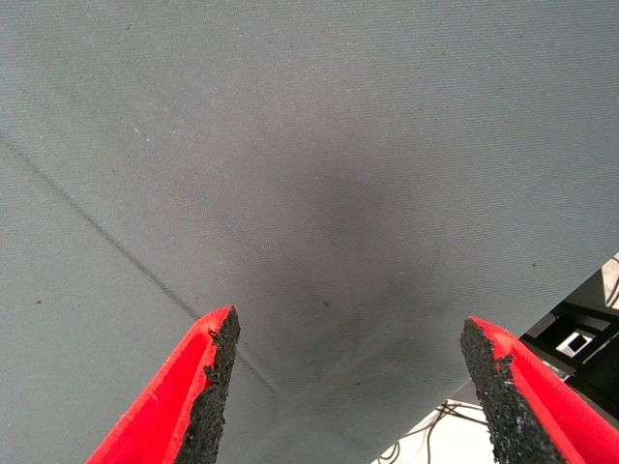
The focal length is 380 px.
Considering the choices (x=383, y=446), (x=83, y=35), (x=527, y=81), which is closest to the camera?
(x=83, y=35)

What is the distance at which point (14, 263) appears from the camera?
0.161 m

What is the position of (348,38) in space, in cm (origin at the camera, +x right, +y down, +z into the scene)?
(1.4, -8.4, 15.8)

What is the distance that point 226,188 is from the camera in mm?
164

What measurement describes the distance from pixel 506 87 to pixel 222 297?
16.0 centimetres

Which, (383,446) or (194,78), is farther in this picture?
(383,446)

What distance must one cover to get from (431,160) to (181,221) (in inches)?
4.54

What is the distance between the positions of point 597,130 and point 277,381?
19.4 centimetres

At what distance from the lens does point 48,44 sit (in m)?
0.147

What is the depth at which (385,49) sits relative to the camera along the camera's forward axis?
16.0 cm

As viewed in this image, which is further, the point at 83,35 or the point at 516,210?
the point at 516,210

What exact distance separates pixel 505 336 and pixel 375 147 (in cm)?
10.5

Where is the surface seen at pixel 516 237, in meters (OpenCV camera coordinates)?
(0.097, 0.001, 0.181)

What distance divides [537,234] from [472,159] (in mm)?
50

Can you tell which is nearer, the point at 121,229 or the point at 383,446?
the point at 121,229

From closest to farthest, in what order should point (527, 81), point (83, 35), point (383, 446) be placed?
1. point (83, 35)
2. point (527, 81)
3. point (383, 446)

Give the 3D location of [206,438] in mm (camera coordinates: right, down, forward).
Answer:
(-21, 40, 73)

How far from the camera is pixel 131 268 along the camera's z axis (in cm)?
16.6

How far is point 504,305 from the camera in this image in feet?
0.613

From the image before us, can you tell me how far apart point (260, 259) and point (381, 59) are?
10.2 cm

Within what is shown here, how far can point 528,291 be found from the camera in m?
0.187

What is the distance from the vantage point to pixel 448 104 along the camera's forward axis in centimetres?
16.7

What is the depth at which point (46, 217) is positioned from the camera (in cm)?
15.9
